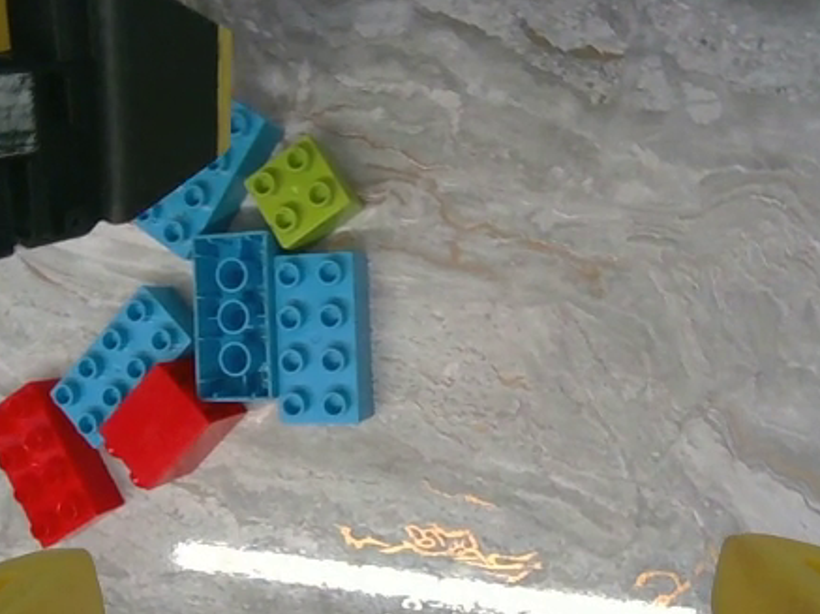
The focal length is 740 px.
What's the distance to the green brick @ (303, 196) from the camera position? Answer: About 27.5 centimeters.
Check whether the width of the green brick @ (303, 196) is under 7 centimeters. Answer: Yes.
